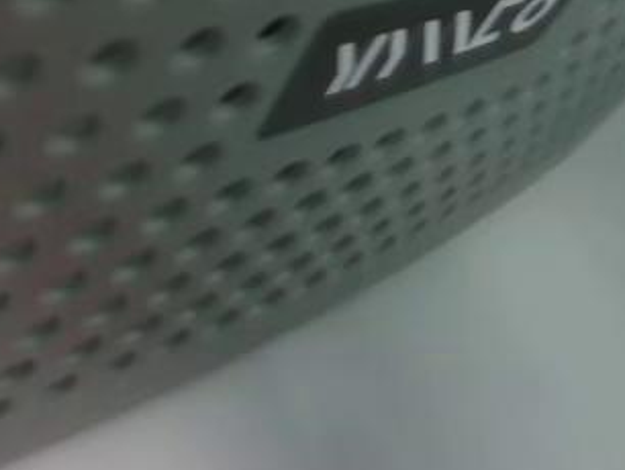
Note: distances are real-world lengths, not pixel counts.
A straight line from point (23, 133) to point (387, 70) would be 52 millimetres long.
The camera sees point (258, 37) at a depth of 128 millimetres.
The depth gap between point (387, 70) and the farther point (403, 280) is 123 millimetres.
The distance from the camera to point (23, 133) is 118 millimetres.
Of point (76, 29) and point (574, 95), the more remote from the camera is point (574, 95).
